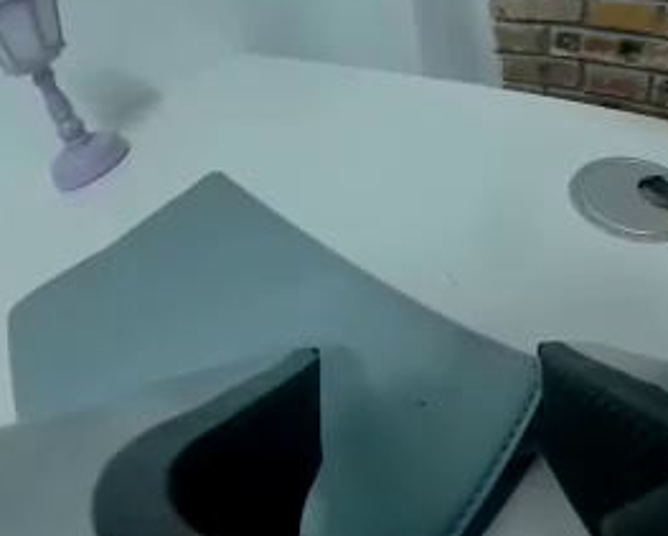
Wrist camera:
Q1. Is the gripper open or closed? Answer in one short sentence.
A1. The gripper is open.

Q2. In this image, is point (308, 107) over 60 centimetres away from the camera? (Y/N)
A2. N

Q3. Point (82, 237) closer than point (113, 262)? (Y/N)
A3. N

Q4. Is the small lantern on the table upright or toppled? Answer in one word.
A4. Upright

Q5. What's the depth to the notebook at pixel (245, 278), in centimeters? No need to be exact. Say it as you would aloud.
A5. eighteen centimetres

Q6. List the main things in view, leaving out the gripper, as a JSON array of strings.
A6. ["white tabletop", "flat blue-grey item with a stitched edge", "small lantern", "round silver disc with a dark opening", "brick wall"]

